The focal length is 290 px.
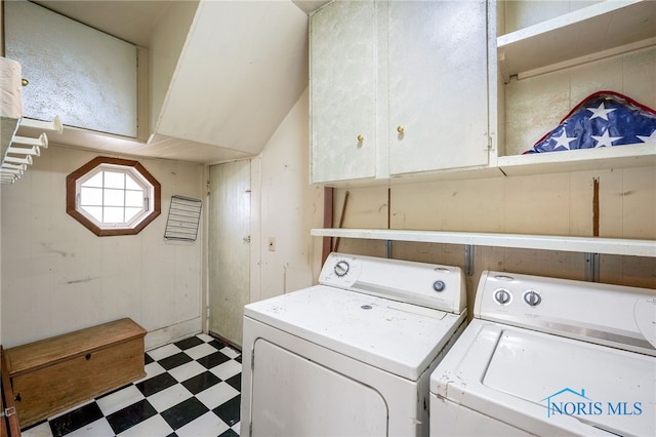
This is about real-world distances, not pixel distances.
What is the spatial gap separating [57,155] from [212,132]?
1.23 metres

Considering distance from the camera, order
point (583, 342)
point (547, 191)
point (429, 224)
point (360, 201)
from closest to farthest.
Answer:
point (583, 342), point (547, 191), point (429, 224), point (360, 201)

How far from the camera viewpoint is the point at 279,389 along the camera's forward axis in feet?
3.88

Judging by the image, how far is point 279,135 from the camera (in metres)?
2.40

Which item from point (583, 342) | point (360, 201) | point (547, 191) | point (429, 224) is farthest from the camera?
point (360, 201)

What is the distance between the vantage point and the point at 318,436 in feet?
3.44

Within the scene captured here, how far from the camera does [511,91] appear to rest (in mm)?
1393

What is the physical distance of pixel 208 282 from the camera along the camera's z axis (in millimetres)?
3135

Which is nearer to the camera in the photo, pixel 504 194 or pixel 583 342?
pixel 583 342

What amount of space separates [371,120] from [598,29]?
0.89 m

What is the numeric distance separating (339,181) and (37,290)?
2434 millimetres

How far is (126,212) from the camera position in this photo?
8.71 ft

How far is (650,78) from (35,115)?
298 centimetres

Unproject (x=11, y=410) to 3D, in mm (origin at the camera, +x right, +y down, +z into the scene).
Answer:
(-1434, 872, 1313)

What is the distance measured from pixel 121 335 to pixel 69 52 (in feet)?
6.50

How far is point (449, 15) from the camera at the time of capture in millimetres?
1218

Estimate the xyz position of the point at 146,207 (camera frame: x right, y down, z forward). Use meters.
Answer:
(-1.73, -0.10, 2.76)

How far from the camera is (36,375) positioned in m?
1.81

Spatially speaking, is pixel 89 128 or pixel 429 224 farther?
pixel 89 128

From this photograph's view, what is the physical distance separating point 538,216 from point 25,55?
286 cm

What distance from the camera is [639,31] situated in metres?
1.07

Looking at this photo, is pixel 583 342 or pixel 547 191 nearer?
pixel 583 342

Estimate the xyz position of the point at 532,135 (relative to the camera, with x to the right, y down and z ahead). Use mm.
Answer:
(946, -382, 1340)
